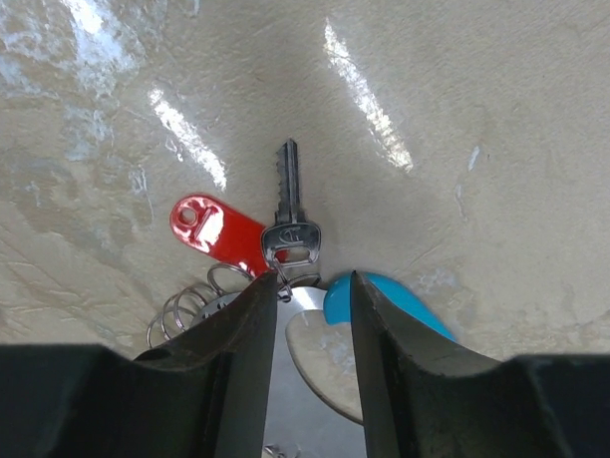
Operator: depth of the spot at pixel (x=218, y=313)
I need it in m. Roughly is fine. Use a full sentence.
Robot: The camera is separated from the spot at pixel (x=218, y=313) by 0.10 m.
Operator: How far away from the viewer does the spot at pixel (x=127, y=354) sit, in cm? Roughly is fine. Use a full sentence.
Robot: The spot at pixel (x=127, y=354) has a depth from the camera of 19 cm.
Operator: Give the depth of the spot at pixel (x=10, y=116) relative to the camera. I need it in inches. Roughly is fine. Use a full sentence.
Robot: From the viewpoint of this photo, the spot at pixel (x=10, y=116) is 5 in away.
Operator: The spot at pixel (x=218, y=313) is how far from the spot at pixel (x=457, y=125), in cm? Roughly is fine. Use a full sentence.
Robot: Going straight from the spot at pixel (x=457, y=125) to the spot at pixel (x=218, y=313) covers 11 cm.
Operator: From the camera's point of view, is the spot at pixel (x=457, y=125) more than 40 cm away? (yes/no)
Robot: No.
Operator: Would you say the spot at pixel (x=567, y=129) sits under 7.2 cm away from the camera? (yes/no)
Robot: No.
